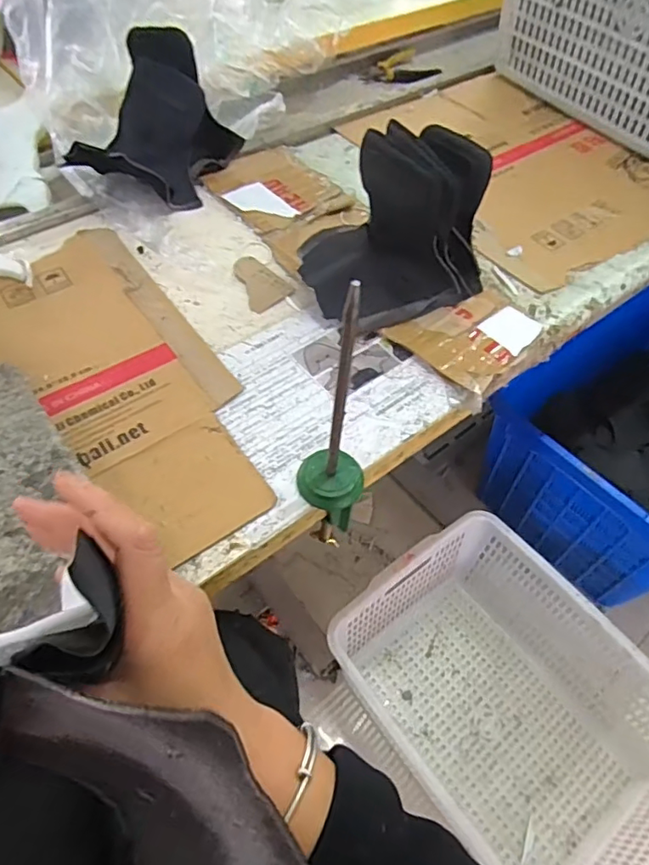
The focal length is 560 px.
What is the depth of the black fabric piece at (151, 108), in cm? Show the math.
Opposite edges: (178, 28), (102, 174)
Real size ≈ 22.0 cm
Apparent size = √((178 − 102)² + (174 − 28)²) = 165 px
Depth = focal length × real size / apparent size = 560 × 22.0 / 165 = 74.7 cm
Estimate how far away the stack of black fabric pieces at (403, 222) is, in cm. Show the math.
Opposite edges: (394, 120), (394, 325)
Real size ≈ 23.4 cm
Apparent size = 325 − 120 = 205 px
Depth = focal length × real size / apparent size = 560 × 23.4 / 205 = 63.9 cm
